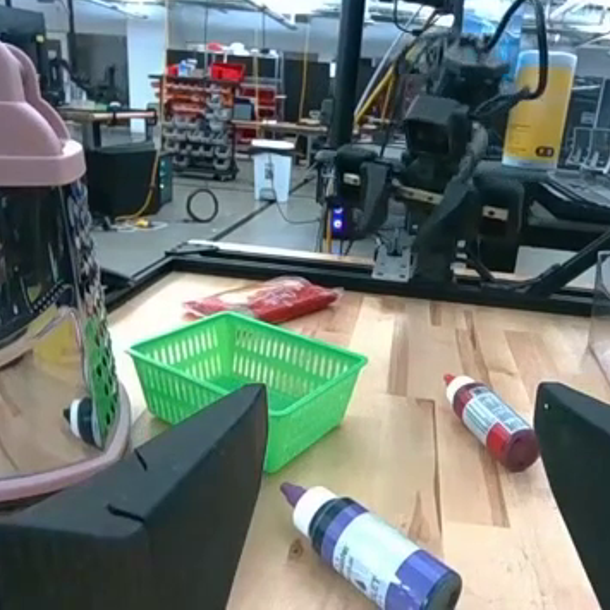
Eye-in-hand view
[request] Do you need to move left to be aligned with the red-labelled bottle? (yes/no)
[reply] No
[request] vertical gripper-frame offset to the red-labelled bottle?
[reply] Down 16.4 cm
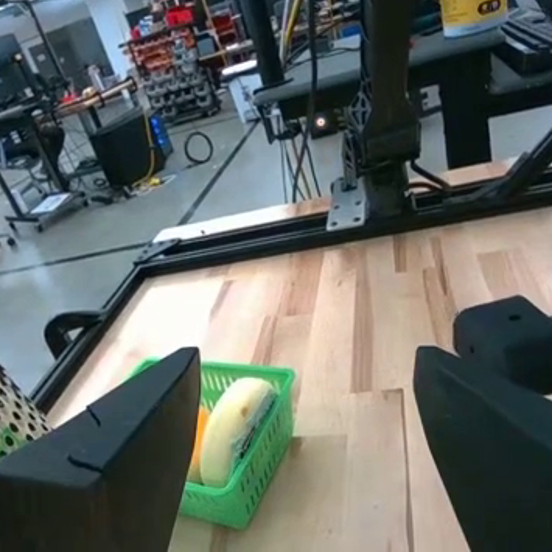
[request] Do you need to move left to be aligned with the basket located at column 223, row 506? (yes/no)
[reply] Yes
[request] vertical gripper-frame offset to the basket located at column 223, row 506?
[reply] Down 18.9 cm
